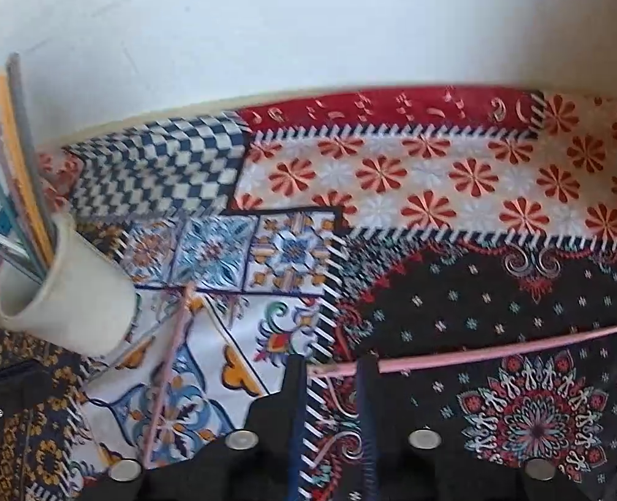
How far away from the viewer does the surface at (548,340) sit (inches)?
7.9 inches
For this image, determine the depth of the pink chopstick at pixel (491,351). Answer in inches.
8.2 inches
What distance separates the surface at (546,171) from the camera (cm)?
26.0 centimeters
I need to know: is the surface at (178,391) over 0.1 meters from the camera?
yes
